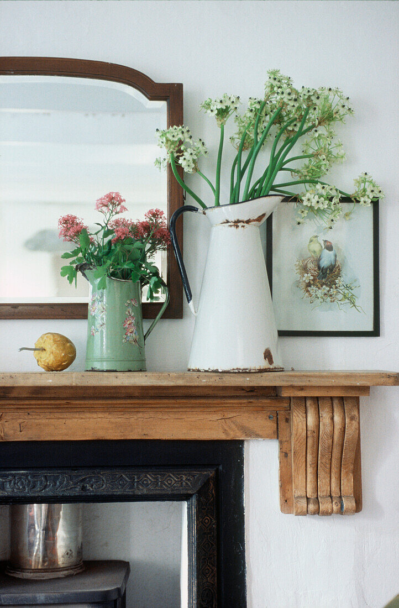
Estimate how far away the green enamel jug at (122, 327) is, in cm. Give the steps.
Opposite edges: (127, 280), (127, 371)
Physical size ≈ 21.9 cm
Size in pixels = 371 - 280 = 91 px
Focal length ≈ 500 px
Distance = focal length * physical size / size in pixels = 500 * 21.9 / 91 = 120.3 cm
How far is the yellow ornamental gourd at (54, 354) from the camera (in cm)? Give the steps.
Opposite edges: (33, 352), (76, 352)
Physical size ≈ 10.2 cm
Size in pixels = 76 - 33 = 43 px
Distance = focal length * physical size / size in pixels = 500 * 10.2 / 43 = 118.6 cm
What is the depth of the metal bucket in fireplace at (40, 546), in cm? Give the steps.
Opposite edges: (10, 541), (82, 541)
Physical size ≈ 19.8 cm
Size in pixels = 82 - 10 = 72 px
Distance = focal length * physical size / size in pixels = 500 * 19.8 / 72 = 137.5 cm
